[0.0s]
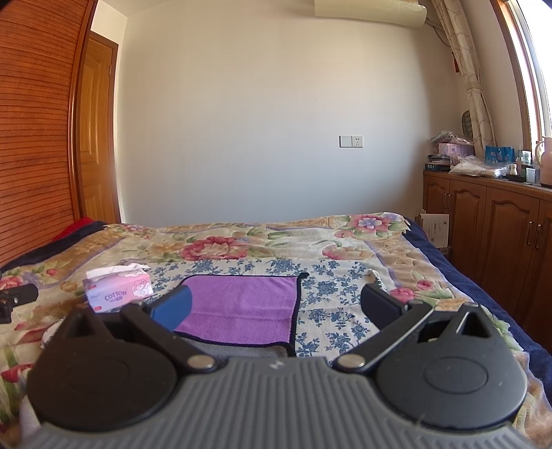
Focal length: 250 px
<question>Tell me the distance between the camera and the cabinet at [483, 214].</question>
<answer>Its depth is about 1.00 m.</answer>
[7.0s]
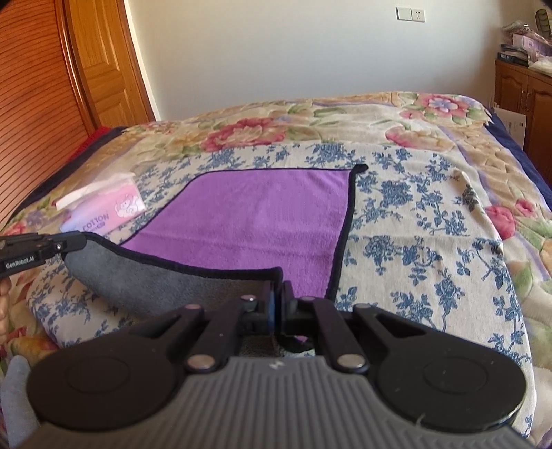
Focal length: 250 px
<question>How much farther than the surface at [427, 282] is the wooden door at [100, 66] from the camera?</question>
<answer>I'd say 0.96 m.</answer>
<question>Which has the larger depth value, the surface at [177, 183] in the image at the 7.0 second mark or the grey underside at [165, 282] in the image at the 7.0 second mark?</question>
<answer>Farther: the surface at [177, 183] in the image at the 7.0 second mark</answer>
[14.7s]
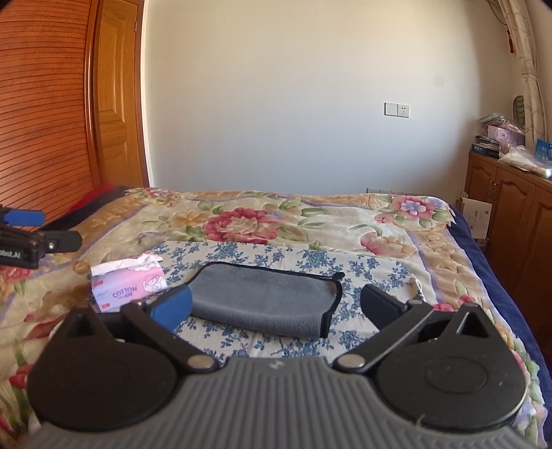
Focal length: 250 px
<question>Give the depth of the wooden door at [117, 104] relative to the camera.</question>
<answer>Approximately 1.46 m.</answer>
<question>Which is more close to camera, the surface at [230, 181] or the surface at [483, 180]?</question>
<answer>That's the surface at [483, 180].</answer>
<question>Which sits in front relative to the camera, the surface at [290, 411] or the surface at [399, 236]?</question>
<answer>Going with the surface at [290, 411].</answer>
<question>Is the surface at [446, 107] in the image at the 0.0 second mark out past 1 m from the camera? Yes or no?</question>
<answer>Yes</answer>
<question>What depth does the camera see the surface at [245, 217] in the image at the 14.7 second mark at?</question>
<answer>I'd say 0.88 m.</answer>
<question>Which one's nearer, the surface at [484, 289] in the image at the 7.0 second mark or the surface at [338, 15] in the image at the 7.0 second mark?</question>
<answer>The surface at [484, 289] in the image at the 7.0 second mark.</answer>
